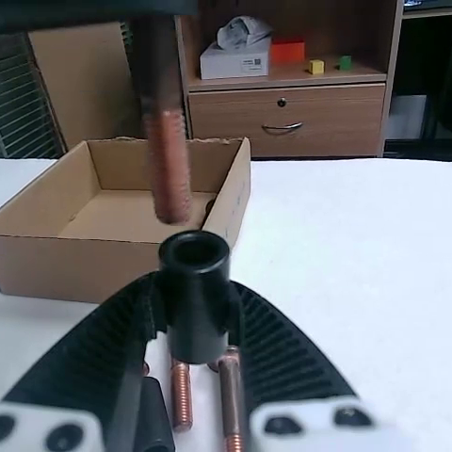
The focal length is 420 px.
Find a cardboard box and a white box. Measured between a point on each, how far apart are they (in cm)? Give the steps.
Cardboard box: at (94, 190), depth ≈ 40.2 cm
White box: at (248, 61), depth ≈ 112.3 cm
Gap across the image ≈ 45.3 cm
Depth gap = 112.3 - 40.2 = 72.1 cm
Distance = √(gap across the image² + depth gap²) = √(45.3² + 72.1²) = 85.1 cm
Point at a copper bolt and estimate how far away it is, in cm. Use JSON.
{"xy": [185, 421], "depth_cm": 19.3}
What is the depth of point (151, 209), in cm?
37.3
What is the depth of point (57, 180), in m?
0.347
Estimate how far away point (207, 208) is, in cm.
36.0
